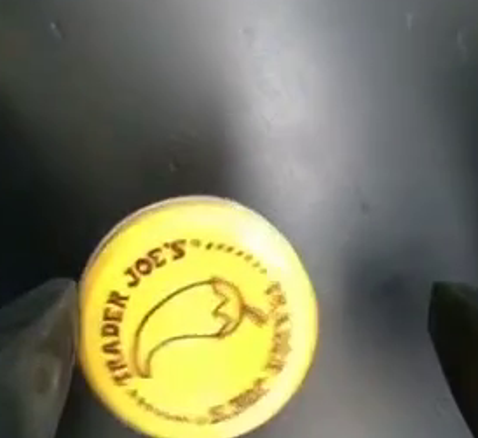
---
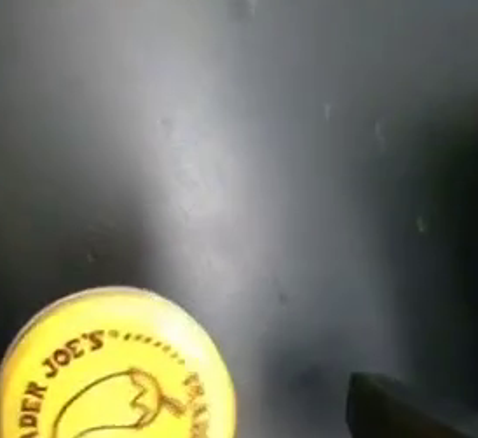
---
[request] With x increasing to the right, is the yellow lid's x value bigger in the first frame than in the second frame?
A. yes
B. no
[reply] A
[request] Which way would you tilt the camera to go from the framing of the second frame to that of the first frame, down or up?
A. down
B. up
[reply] A
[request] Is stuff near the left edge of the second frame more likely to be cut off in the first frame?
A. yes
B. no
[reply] B
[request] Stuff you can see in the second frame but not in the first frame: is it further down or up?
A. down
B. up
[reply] B
